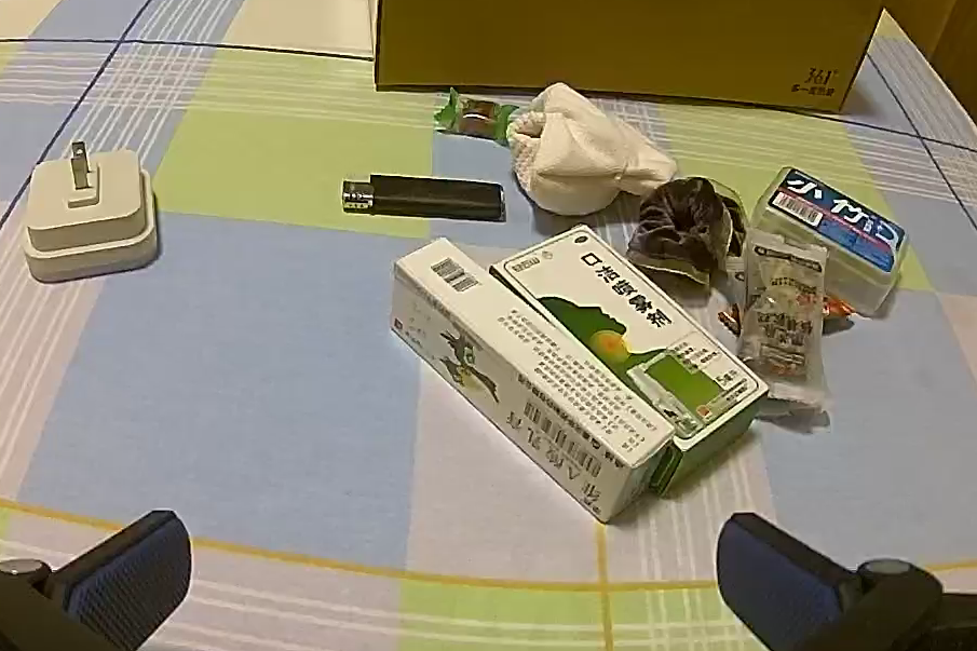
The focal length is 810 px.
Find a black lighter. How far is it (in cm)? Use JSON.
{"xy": [423, 198], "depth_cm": 40.1}
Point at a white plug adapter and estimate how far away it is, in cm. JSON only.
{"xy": [90, 221], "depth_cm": 33.3}
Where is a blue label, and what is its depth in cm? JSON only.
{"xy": [837, 232], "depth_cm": 38.8}
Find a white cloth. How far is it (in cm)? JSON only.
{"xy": [589, 151], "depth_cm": 38.6}
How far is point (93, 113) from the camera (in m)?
0.437
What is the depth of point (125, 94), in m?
0.454
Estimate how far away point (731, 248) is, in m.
0.389
